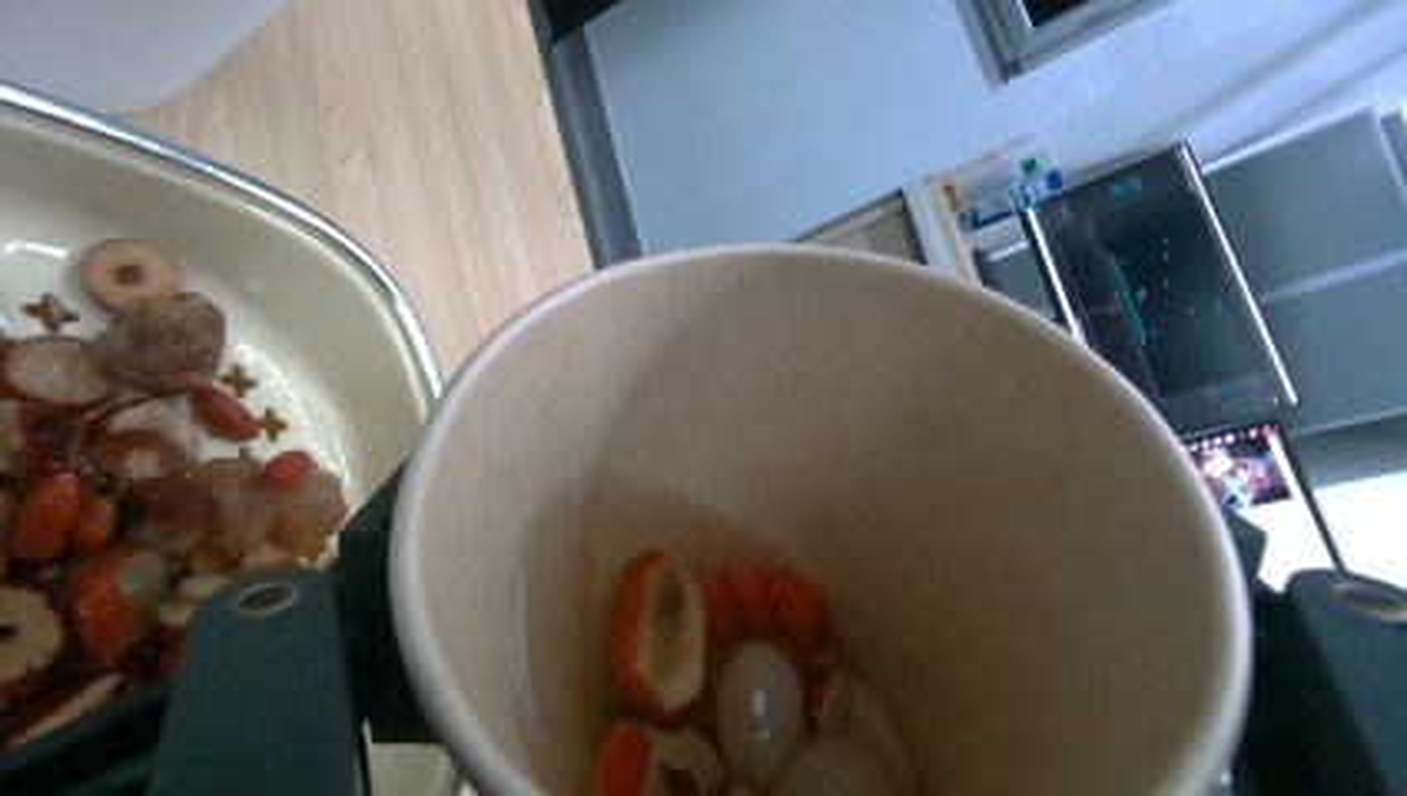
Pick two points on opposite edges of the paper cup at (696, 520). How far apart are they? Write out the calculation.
Physical size ≈ 7.7 cm
Edges: (396, 520), (1219, 520)
Size in the image = 1219 − 396 = 823 px
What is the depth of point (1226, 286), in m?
1.490
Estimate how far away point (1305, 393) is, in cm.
163.9
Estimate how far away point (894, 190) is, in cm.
140.5
